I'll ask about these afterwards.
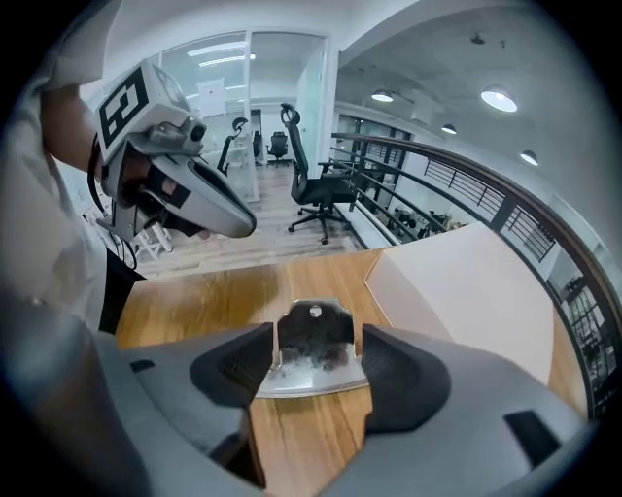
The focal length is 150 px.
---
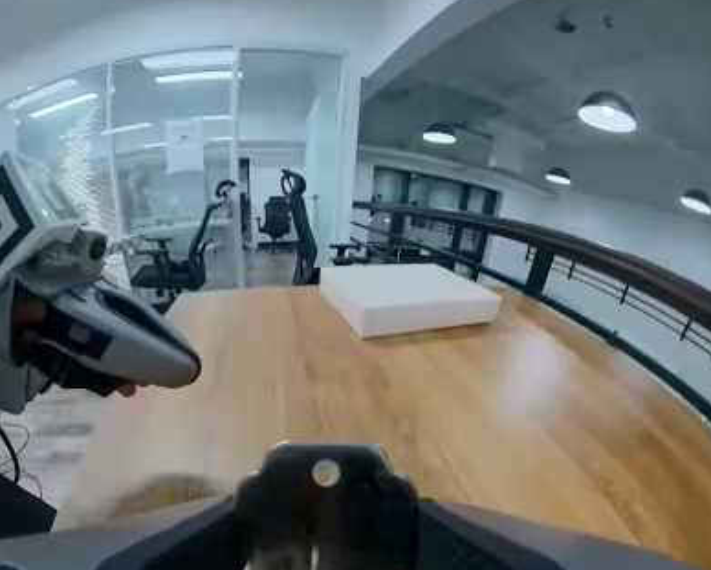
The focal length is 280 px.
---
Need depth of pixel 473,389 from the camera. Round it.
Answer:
around 0.3 metres
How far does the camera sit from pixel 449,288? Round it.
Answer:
around 0.6 metres
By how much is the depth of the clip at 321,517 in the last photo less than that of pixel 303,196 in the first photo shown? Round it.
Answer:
1.2 metres
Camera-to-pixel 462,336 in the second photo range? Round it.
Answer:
around 0.5 metres
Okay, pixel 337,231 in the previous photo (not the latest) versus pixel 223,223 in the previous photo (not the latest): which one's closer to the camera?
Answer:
pixel 223,223 in the previous photo (not the latest)
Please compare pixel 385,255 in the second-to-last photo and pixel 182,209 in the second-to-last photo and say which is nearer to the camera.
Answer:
pixel 182,209 in the second-to-last photo
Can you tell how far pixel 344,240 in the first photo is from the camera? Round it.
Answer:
around 1.5 metres
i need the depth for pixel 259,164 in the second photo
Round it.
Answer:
around 4.6 metres
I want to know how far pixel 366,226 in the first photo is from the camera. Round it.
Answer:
around 1.5 metres
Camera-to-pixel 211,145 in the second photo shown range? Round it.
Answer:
around 2.2 metres
